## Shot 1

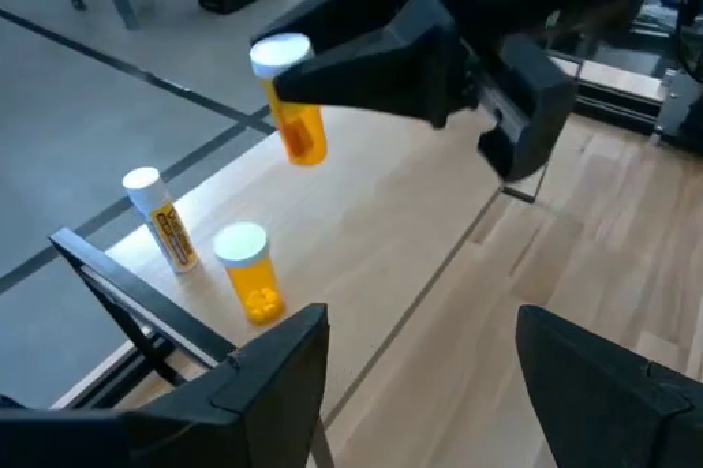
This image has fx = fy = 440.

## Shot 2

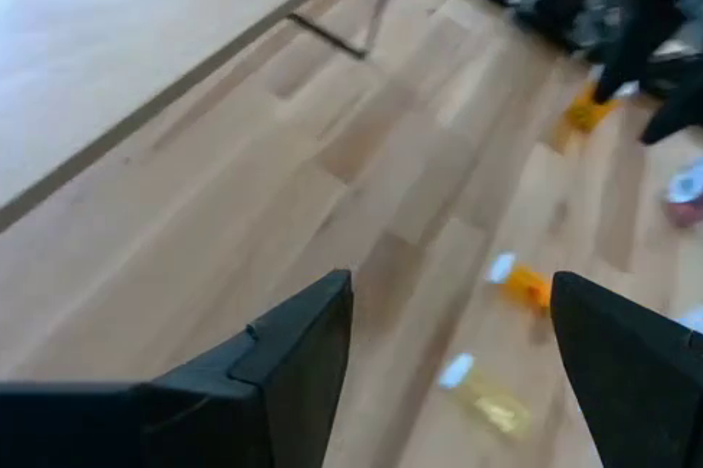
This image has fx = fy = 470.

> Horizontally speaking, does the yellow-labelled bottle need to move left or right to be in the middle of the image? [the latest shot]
Left.
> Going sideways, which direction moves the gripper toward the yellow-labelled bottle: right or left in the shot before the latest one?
Left.
